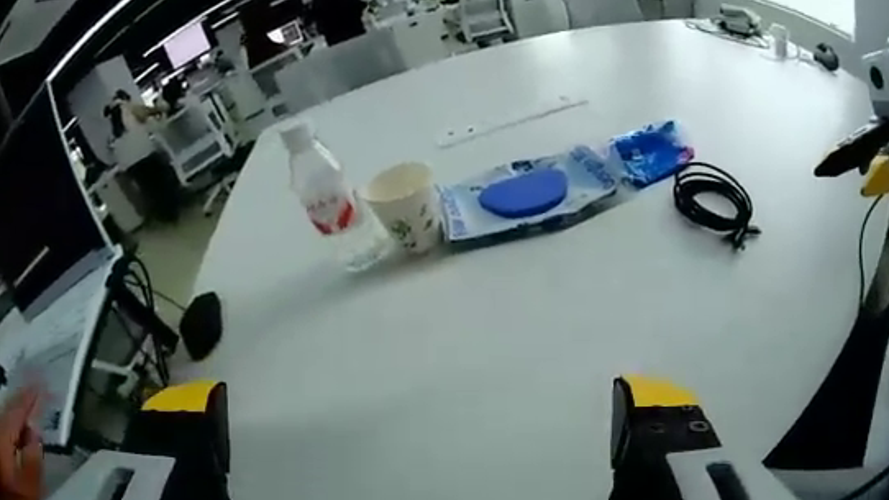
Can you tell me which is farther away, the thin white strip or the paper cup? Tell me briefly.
The thin white strip is the more distant one.
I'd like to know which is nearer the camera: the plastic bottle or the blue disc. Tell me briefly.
The plastic bottle.
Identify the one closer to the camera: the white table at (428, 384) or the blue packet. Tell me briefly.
It looks like the white table is nearer.
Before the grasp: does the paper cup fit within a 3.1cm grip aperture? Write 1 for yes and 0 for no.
0
